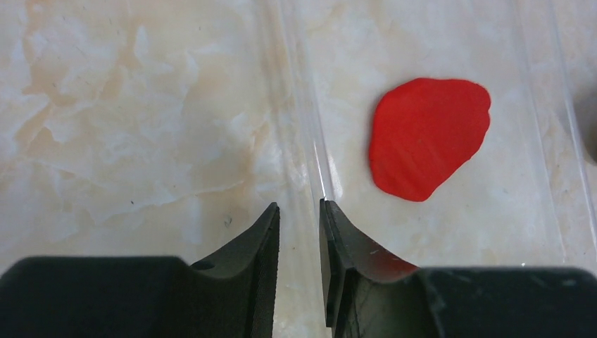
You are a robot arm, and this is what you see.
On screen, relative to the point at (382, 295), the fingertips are higher.
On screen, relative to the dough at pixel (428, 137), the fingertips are lower.
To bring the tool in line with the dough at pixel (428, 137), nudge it right.
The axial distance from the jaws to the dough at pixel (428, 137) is 76mm.
